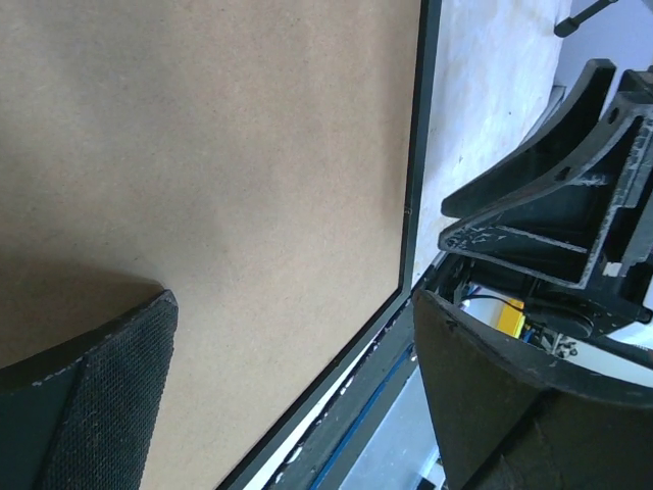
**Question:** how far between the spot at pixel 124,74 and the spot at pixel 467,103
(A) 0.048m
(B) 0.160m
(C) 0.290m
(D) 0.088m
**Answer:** C

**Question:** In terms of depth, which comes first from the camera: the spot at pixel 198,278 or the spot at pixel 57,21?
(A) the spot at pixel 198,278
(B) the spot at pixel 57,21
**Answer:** B

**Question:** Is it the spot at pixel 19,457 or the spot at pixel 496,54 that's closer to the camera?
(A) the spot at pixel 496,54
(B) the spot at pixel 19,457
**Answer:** B

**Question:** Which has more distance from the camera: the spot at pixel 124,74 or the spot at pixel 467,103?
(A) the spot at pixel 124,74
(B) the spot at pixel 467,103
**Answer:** B

